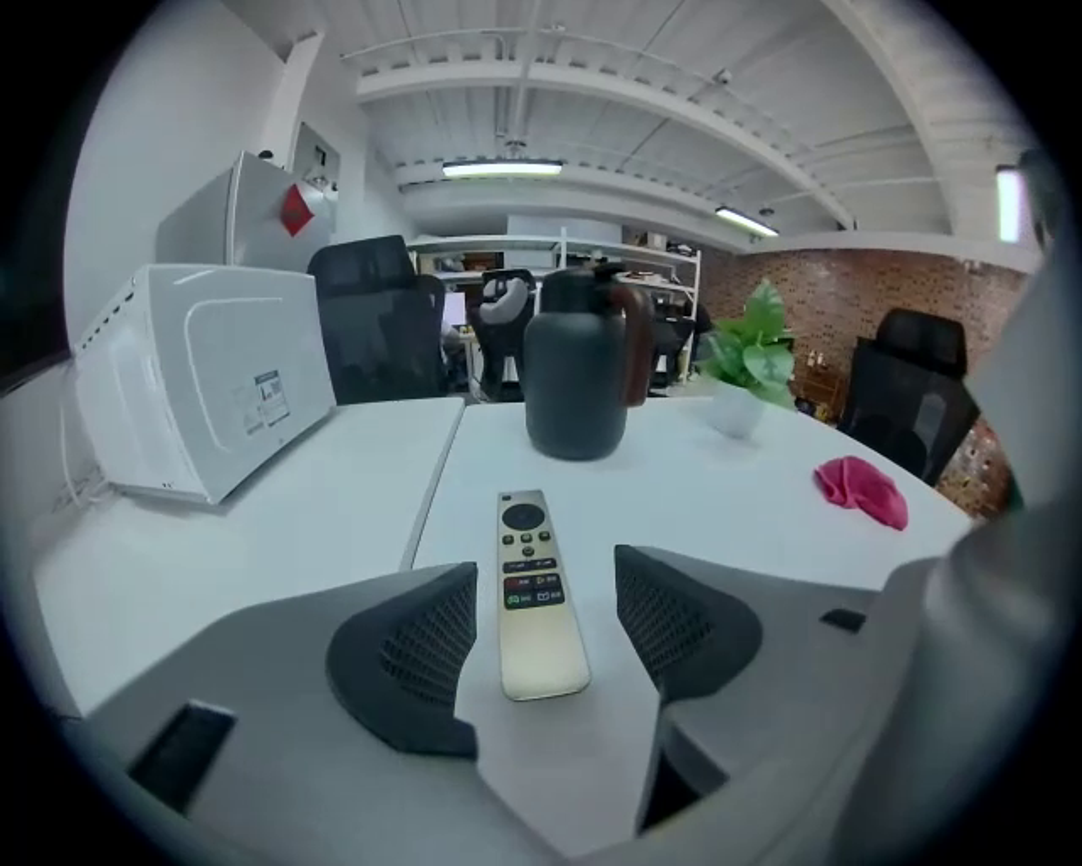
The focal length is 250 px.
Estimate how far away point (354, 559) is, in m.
0.155
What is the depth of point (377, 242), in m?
0.624
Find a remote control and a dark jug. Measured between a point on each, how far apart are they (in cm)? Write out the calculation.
Remote control: pixel (543, 653), depth ≈ 10.3 cm
Dark jug: pixel (587, 356), depth ≈ 25.3 cm
Offset in the image plane ≈ 19.2 cm
Depth offset = 25.3 − 10.3 = 15.0 cm
Straight-line distance = √(offset in the image plane² + depth offset²) = √(19.2² + 15.0²) = 24.4 cm
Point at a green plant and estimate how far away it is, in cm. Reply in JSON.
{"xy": [753, 359], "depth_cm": 24.9}
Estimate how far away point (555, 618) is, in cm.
12.1
